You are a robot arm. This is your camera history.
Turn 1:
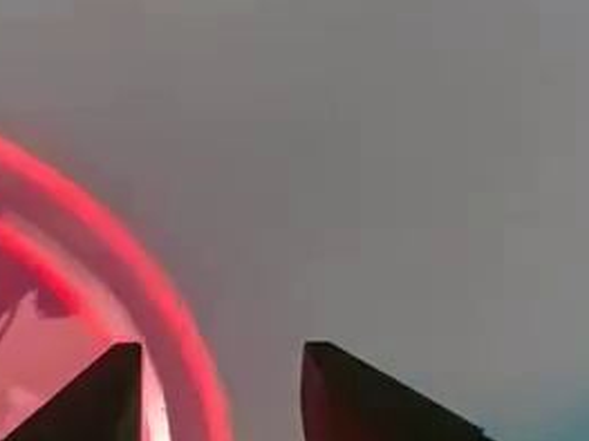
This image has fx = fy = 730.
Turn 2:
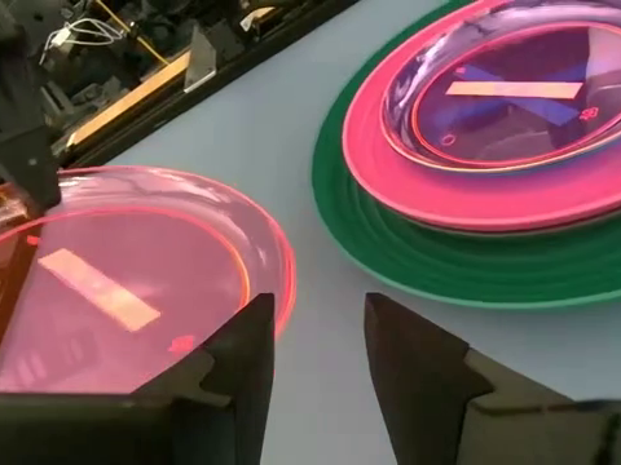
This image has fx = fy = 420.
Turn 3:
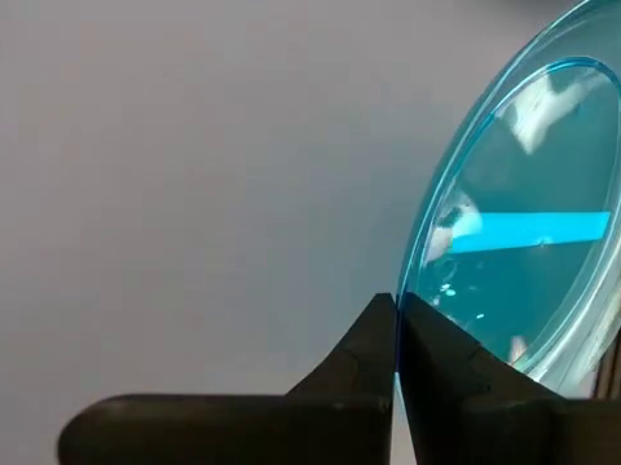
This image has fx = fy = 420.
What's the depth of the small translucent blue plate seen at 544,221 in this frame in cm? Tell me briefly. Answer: Somewhere near 13.0 cm.
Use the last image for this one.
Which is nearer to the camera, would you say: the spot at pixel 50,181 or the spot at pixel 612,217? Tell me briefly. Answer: That's the spot at pixel 50,181.
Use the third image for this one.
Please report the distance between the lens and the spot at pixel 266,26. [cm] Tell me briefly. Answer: It's 14.3 cm away.
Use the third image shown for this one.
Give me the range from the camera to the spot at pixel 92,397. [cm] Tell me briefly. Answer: I'd say 11.9 cm.
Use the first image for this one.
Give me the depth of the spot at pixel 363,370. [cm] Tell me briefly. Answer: It's roughly 9.8 cm from the lens.
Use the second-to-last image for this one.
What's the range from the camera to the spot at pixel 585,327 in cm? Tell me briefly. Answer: About 19.2 cm from the camera.
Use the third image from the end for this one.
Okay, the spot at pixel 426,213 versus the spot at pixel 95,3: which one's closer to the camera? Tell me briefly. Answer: Pretty sure it's the spot at pixel 95,3.
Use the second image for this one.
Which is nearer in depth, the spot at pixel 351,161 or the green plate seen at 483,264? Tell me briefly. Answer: Should be the green plate seen at 483,264.
